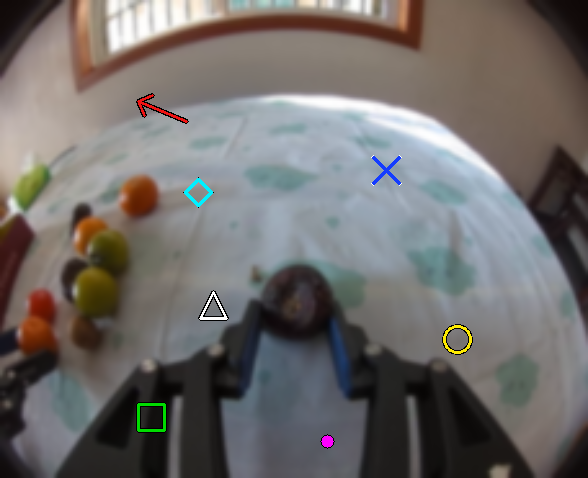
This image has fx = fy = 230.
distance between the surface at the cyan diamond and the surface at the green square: 0.194 m
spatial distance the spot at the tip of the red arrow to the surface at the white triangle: 1.031 m
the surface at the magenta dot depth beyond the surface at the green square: 0.038 m
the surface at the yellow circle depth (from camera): 0.109 m
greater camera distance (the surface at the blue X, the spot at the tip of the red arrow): The spot at the tip of the red arrow
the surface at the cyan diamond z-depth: 0.199 m
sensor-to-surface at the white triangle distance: 0.128 m
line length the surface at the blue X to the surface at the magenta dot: 0.253 m
